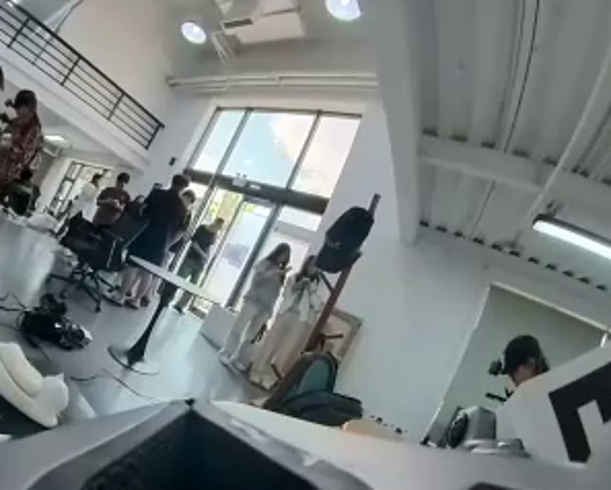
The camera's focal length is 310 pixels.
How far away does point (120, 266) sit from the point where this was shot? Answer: ~8.8 ft
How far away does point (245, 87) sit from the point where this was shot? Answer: ~20.2 ft
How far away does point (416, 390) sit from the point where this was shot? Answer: ~12.6 ft
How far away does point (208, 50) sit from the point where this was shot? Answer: ~20.3 ft
